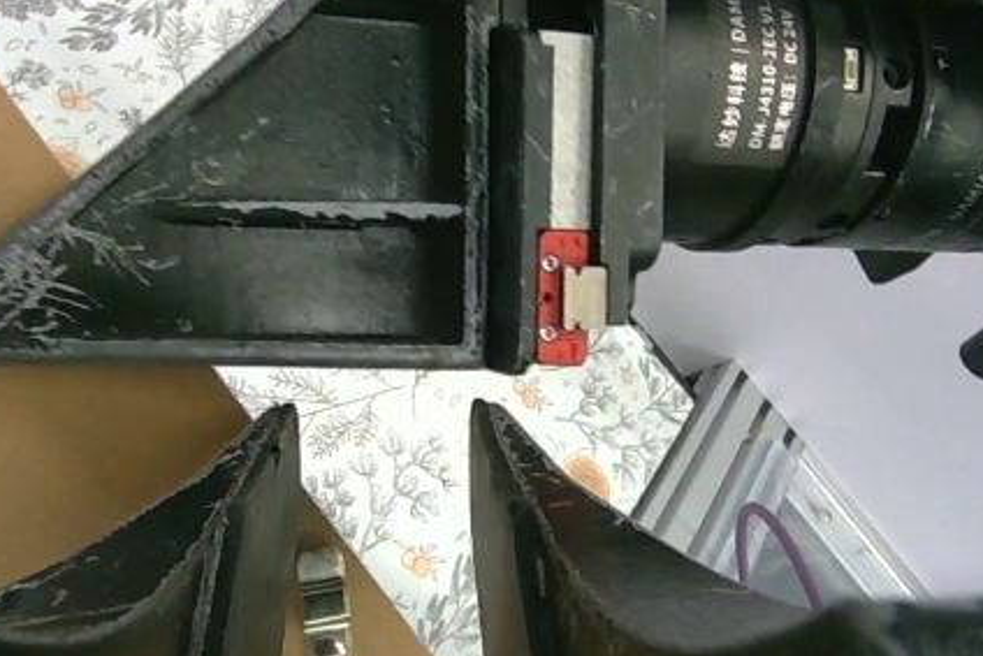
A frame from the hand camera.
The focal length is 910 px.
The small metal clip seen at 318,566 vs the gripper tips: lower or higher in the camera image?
Lower
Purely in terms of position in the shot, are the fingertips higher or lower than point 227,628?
Higher
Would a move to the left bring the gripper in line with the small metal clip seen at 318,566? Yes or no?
Yes
